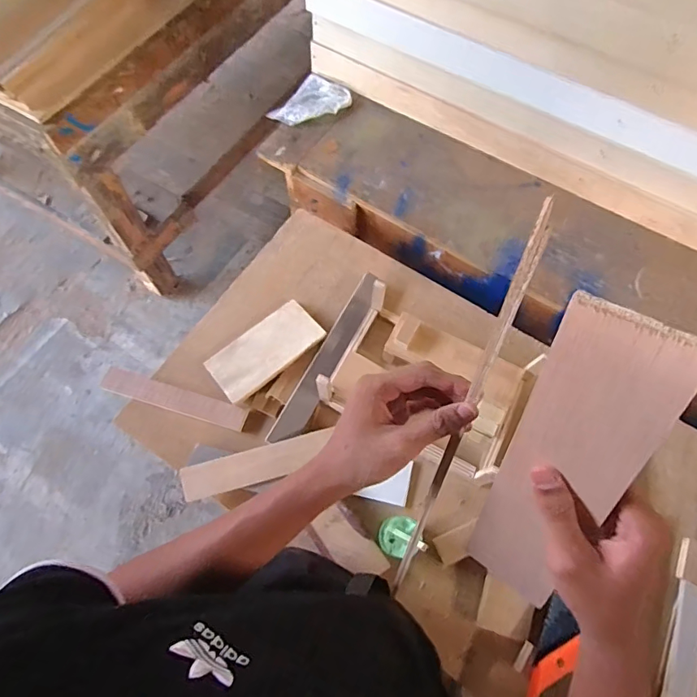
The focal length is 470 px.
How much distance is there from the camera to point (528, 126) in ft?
3.04

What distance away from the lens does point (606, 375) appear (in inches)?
10.37

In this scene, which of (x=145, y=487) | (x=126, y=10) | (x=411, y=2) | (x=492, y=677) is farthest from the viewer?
(x=145, y=487)

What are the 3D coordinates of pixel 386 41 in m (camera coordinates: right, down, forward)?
(0.075, -0.607, 0.923)

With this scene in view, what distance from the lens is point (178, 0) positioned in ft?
3.95

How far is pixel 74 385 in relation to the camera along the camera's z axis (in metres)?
1.58

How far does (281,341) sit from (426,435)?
500 mm

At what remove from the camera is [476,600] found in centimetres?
67.2

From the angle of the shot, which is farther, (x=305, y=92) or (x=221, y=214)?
(x=221, y=214)

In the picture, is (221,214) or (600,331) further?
(221,214)

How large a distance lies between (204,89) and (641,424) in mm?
2269

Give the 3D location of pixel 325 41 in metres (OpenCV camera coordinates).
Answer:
(-0.048, -0.634, 0.967)

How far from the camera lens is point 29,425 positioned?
1.52 meters

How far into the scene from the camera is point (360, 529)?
69.6cm

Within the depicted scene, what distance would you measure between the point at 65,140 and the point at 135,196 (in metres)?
0.46

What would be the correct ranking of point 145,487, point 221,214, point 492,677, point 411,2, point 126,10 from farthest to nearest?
point 221,214, point 145,487, point 126,10, point 411,2, point 492,677

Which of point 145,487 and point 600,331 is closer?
point 600,331

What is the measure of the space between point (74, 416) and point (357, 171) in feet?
4.08

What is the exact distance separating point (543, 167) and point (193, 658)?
3.298 ft

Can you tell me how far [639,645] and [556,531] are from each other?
90 mm

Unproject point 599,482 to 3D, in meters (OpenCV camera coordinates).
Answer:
(0.158, 0.085, 0.294)

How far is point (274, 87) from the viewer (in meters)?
2.12

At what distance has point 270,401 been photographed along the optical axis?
2.538 feet
